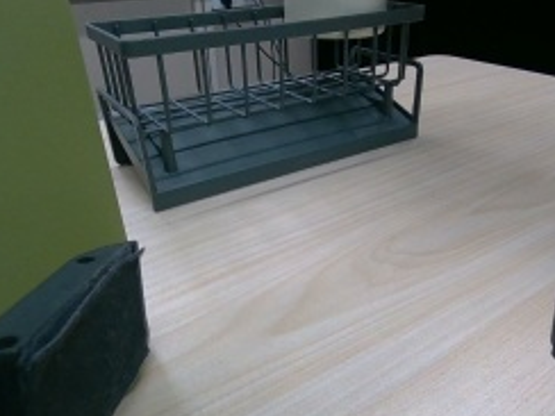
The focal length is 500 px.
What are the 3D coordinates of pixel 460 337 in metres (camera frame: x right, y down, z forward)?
(0.079, 0.056, 0.204)

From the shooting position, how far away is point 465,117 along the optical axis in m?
0.467

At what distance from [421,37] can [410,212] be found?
0.918 m

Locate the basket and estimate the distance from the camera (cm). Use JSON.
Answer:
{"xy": [264, 103], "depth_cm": 40.5}

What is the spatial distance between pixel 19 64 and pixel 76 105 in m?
0.020

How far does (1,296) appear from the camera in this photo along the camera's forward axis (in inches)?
5.79

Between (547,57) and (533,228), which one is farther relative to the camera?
(547,57)

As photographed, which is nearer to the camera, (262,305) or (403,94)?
(262,305)

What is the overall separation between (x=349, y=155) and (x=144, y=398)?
0.823 feet

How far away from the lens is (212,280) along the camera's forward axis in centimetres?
25.1

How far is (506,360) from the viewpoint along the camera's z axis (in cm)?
19.1

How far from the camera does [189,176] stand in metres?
0.329

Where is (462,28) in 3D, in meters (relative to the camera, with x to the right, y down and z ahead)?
(0.383, -0.370, 1.004)

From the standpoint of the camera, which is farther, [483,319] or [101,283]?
[483,319]

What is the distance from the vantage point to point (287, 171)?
36.0cm

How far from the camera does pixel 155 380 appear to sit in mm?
194

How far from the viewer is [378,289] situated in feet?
0.778

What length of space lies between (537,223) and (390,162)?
0.400 feet
